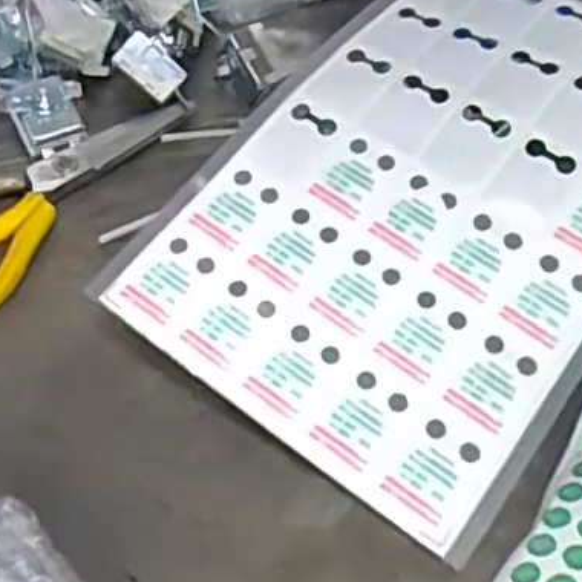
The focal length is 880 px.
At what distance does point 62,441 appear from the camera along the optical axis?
35.0 centimetres

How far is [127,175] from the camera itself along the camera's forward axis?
457 millimetres

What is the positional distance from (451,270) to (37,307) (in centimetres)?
18.2

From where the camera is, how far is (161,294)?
14.14 inches

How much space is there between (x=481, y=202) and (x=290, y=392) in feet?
0.372

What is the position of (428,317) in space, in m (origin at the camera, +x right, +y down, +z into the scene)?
(0.055, 0.010, 0.354)

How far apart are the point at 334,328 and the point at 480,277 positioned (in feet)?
0.207

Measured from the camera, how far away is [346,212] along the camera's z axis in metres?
0.374

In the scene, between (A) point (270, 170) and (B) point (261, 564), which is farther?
(A) point (270, 170)

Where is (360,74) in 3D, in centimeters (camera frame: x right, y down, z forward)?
(3.2, -10.0, 40.1)

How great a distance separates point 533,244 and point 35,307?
0.217 meters

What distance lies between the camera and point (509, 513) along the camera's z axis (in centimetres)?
32.1

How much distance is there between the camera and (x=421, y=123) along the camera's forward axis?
1.263 feet

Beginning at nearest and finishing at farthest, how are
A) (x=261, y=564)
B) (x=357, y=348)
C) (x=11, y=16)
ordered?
(x=261, y=564) < (x=357, y=348) < (x=11, y=16)

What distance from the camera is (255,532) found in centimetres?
32.1

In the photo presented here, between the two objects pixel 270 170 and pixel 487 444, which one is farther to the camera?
pixel 270 170

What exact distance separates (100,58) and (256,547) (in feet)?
0.974

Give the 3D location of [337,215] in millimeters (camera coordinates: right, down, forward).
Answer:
(20, -32, 374)

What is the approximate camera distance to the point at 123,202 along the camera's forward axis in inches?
17.50

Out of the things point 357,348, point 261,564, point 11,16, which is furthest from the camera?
point 11,16

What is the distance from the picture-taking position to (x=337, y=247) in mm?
369

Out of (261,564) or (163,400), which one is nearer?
(261,564)
